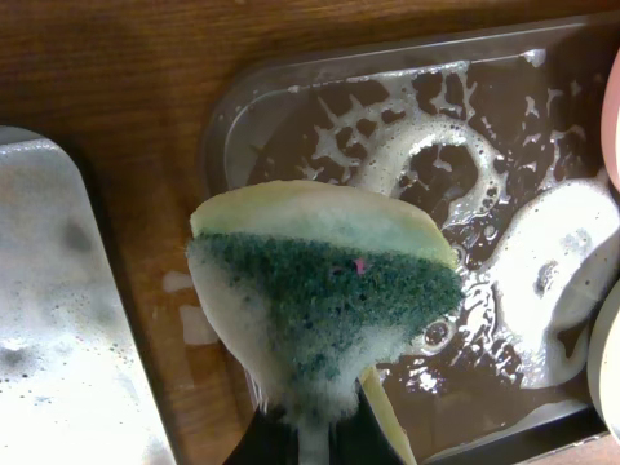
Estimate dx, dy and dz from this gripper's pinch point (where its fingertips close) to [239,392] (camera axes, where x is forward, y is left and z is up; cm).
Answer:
(16.3, 4.4, -6.4)

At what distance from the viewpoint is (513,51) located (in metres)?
0.232

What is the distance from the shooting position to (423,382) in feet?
0.932

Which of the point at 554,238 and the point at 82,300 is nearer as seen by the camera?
the point at 82,300

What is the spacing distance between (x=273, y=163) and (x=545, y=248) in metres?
0.191

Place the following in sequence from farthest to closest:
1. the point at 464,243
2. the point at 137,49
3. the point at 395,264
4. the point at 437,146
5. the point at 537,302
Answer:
the point at 537,302
the point at 464,243
the point at 437,146
the point at 137,49
the point at 395,264

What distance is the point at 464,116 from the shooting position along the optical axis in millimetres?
237

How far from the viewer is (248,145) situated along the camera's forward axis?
0.709 ft

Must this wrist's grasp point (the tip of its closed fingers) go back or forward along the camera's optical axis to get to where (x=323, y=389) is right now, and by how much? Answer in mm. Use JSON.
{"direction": "back", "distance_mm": 22}

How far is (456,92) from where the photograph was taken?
0.761 ft

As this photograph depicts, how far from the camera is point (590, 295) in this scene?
29.6 cm

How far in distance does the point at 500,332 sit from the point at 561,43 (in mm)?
186

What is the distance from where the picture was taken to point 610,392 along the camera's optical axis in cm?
31.5

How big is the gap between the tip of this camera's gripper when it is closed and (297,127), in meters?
0.152

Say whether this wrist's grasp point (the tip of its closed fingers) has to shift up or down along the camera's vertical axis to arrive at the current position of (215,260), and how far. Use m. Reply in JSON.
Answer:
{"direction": "up", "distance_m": 0.029}

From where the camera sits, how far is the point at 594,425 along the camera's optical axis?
324 millimetres

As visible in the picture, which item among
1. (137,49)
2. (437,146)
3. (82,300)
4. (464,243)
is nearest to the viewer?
(137,49)

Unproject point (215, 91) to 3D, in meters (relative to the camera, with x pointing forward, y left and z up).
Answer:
(0.208, 0.047, 0.070)

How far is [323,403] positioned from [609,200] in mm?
290

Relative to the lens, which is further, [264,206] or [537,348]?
[537,348]

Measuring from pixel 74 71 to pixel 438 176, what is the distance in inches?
7.65

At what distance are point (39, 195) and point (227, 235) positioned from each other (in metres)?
0.164

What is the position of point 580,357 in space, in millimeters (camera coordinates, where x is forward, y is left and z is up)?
(311, -206, -95)

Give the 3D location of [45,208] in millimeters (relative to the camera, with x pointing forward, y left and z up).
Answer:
(202, 126, 11)

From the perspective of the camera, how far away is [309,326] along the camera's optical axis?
0.075 meters

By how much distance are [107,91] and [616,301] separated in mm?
342

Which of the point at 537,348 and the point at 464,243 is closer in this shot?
the point at 464,243
